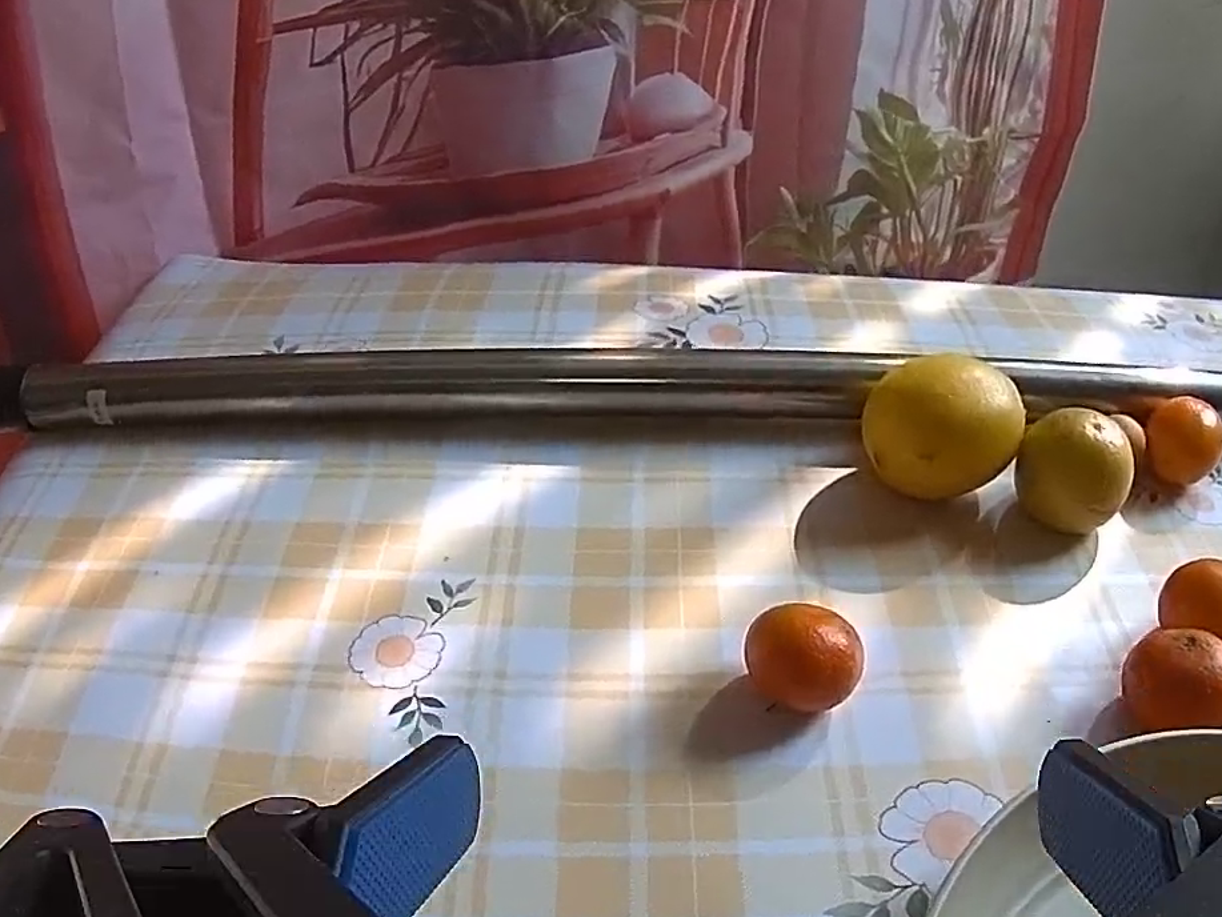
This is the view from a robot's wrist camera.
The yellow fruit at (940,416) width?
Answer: I'd put it at 2.3 inches.
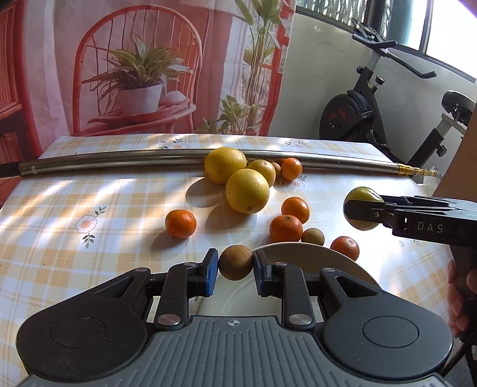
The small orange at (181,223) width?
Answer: I'd put it at 1.3 inches.
